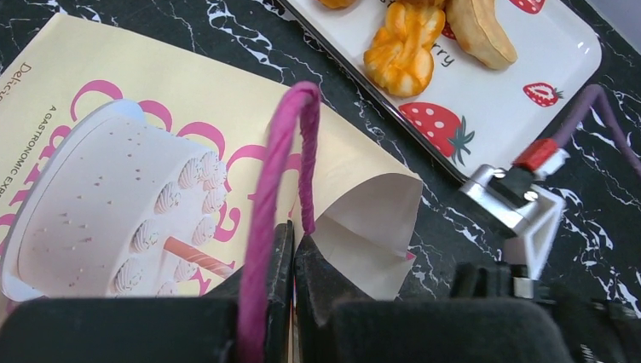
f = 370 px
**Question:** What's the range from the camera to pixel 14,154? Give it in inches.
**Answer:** Pixel 14,154 appears at a camera distance of 11.7 inches.

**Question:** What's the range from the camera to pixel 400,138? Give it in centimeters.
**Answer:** Pixel 400,138 sits 37.8 centimeters from the camera.

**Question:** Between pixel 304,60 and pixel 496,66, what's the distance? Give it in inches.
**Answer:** Going straight from pixel 304,60 to pixel 496,66 covers 8.1 inches.

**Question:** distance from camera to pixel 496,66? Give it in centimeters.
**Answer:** From the lens, pixel 496,66 is about 40.6 centimeters away.

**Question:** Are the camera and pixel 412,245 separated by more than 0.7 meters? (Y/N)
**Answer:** N.

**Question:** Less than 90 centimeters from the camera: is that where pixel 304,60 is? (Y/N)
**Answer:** Y.

